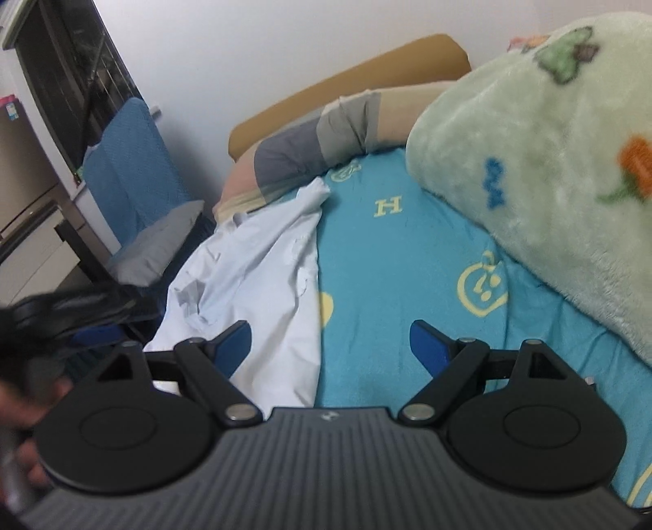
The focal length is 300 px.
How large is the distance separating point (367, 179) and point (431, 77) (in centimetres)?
49.2

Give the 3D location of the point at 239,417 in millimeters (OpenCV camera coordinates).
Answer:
(-19, 35, 55)

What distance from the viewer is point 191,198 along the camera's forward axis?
39.67 inches

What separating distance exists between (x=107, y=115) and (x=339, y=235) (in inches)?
58.97

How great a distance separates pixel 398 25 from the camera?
75.1 centimetres

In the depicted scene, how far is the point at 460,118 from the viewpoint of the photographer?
271 millimetres

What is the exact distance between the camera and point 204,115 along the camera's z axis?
1.02 m

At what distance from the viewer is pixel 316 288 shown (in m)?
0.34

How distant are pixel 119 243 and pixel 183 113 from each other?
2.660 ft

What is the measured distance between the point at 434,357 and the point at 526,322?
6.32 inches

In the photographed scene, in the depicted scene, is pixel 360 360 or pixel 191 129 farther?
pixel 191 129

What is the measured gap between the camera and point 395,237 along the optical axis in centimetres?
36.8

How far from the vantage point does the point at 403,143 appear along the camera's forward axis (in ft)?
1.86

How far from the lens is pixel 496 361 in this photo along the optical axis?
0.260 ft

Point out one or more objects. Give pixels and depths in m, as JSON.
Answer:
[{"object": "turquoise printed bedsheet", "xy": [408, 265], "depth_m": 0.319}]

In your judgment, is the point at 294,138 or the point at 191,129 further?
the point at 191,129

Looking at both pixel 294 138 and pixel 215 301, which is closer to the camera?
pixel 215 301

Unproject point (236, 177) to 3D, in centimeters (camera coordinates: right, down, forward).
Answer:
(-22.3, -18.0, 68.1)
